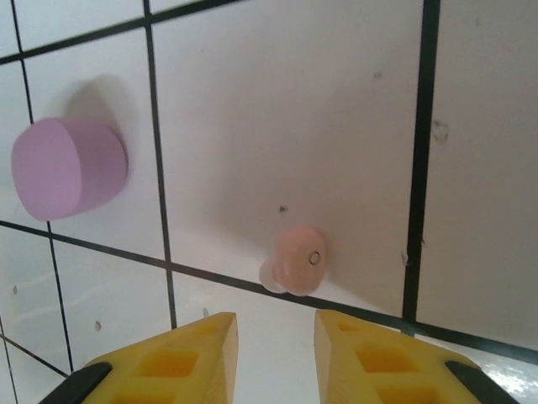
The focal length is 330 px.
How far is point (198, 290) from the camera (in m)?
0.140
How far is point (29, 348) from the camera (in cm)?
24.5
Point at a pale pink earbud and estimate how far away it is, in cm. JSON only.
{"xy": [296, 271], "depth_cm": 10.1}
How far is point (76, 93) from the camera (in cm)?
15.8
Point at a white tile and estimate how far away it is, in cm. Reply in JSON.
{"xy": [96, 80], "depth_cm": 14.9}
